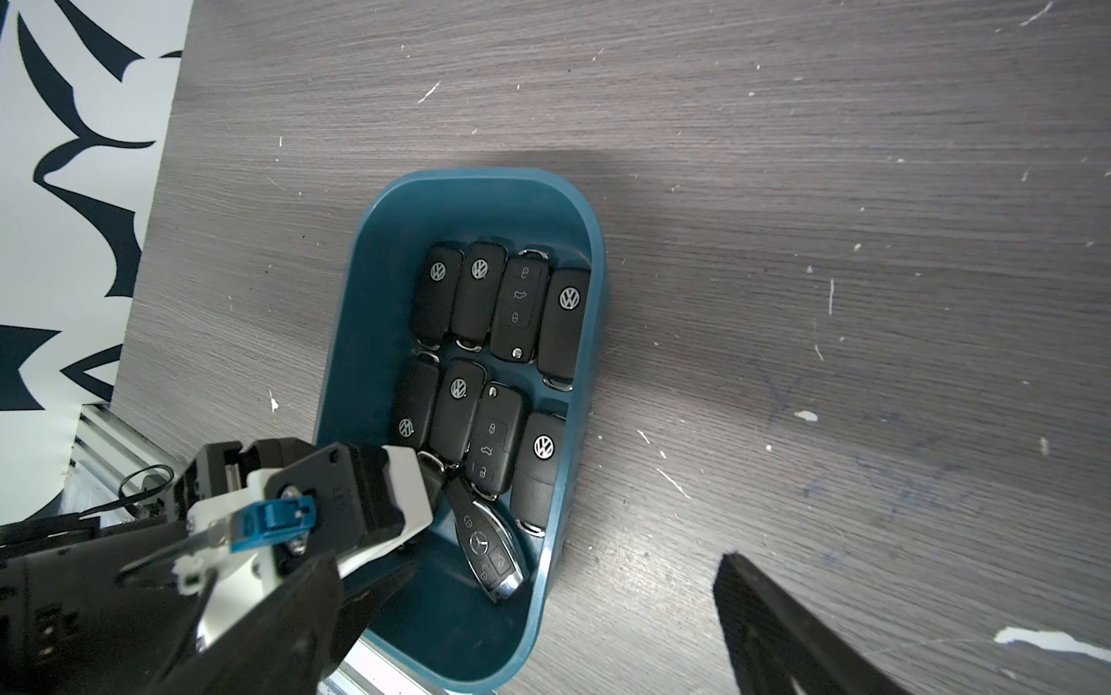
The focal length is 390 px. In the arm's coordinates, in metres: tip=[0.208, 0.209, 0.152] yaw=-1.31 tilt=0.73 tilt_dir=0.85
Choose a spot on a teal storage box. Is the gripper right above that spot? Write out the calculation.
Teal storage box: pixel (464, 640)
Spot straight below the gripper: (654, 474)
Offset right in the picture ≈ -0.092 m
Offset up in the picture ≈ -0.080 m
Picture right, in the arm's axes = (cos(yaw), sin(yaw)) = (cos(-1.31), sin(-1.31)) = (0.258, -0.966)
Picture up, in the arm's axes = (-sin(yaw), cos(yaw)) = (0.966, 0.258)
Move = offset right × picture right + offset up × picture up = -0.092 × (0.258, -0.966) + (-0.080) × (0.966, 0.258) = (-0.101, 0.068) m
Goal = tip + move = (0.208, 0.209) + (-0.101, 0.068) = (0.107, 0.277) m
Distance to move = √((-0.101)² + 0.068²) = 0.122 m
Lined up (within 0.02 m)? 0.122 ≥ 0.02, so no
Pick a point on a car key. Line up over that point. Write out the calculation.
Car key: pixel (499, 418)
Spot straight below the gripper: (654, 474)
Offset right in the picture ≈ -0.091 m
Offset up in the picture ≈ 0.028 m
Picture right, in the arm's axes = (cos(yaw), sin(yaw)) = (cos(-1.31), sin(-1.31)) = (0.258, -0.966)
Picture up, in the arm's axes = (-sin(yaw), cos(yaw)) = (0.966, 0.258)
Move = offset right × picture right + offset up × picture up = -0.091 × (0.258, -0.966) + 0.028 × (0.966, 0.258) = (0.004, 0.095) m
Goal = tip + move = (0.208, 0.209) + (0.004, 0.095) = (0.212, 0.304) m
Distance to move = √(0.004² + 0.095²) = 0.095 m
Already lined up (within 0.02 m)? 0.095 ≥ 0.02, so no
